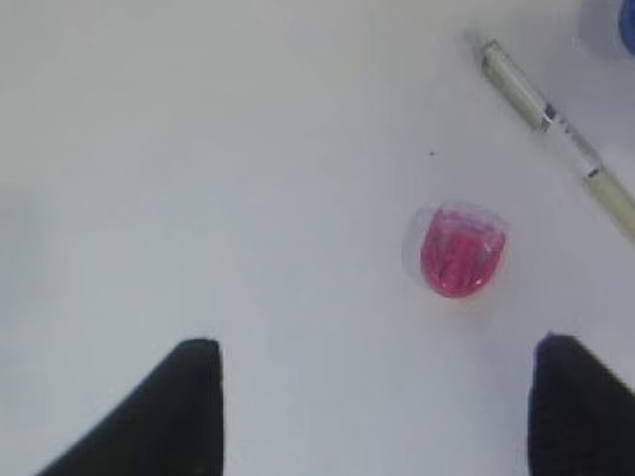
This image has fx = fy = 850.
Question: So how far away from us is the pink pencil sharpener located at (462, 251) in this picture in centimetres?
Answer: 41 cm

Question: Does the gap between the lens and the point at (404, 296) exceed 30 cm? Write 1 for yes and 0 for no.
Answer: 1

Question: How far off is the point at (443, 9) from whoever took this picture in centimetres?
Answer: 44 cm

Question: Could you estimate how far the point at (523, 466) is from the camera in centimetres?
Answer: 41 cm

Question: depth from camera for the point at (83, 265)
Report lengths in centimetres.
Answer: 43 cm

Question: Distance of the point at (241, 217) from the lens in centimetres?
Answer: 43 cm

